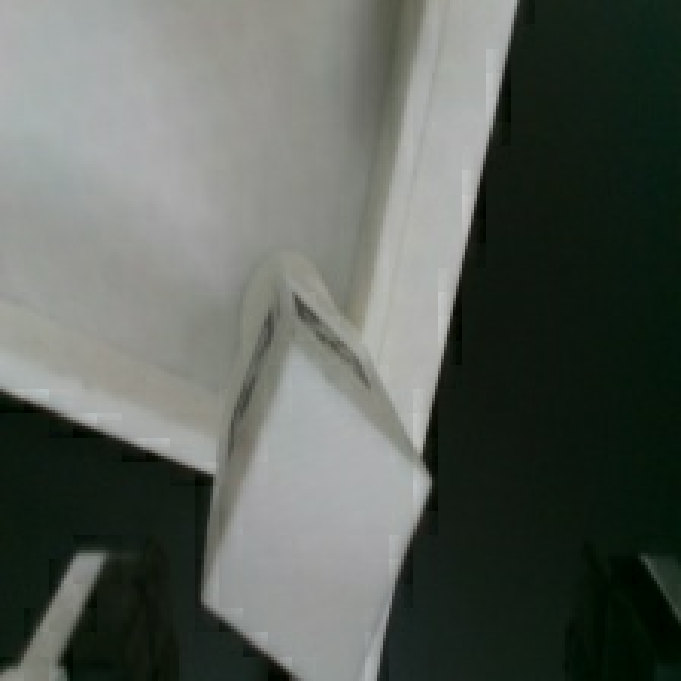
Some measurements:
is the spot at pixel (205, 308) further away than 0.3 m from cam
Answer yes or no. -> no
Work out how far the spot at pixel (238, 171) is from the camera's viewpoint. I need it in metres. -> Approximately 0.161 m.
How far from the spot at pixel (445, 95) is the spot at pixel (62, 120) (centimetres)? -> About 11.8 cm, straight-line.
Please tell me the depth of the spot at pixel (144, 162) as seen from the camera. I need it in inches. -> Estimated at 6.1 in.
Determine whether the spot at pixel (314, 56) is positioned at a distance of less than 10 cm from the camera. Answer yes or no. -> no
